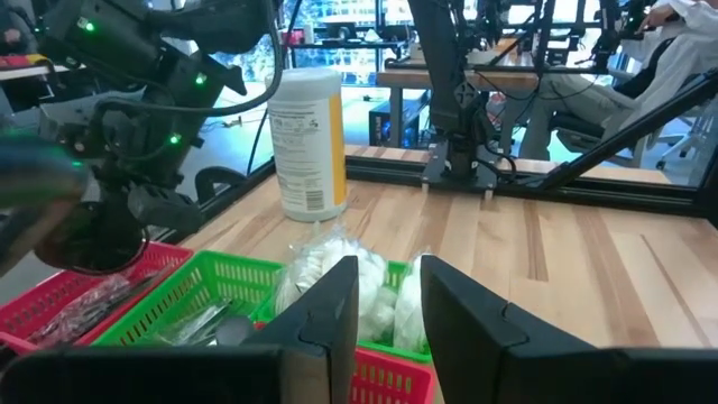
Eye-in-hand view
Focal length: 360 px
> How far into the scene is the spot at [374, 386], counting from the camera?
about 11.2 inches
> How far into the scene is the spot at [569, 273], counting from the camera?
about 17.1 inches
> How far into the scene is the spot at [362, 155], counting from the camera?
about 31.6 inches
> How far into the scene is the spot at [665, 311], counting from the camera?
about 14.7 inches
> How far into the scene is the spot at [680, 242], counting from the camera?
about 18.9 inches
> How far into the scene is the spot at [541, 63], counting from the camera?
about 72.5 inches
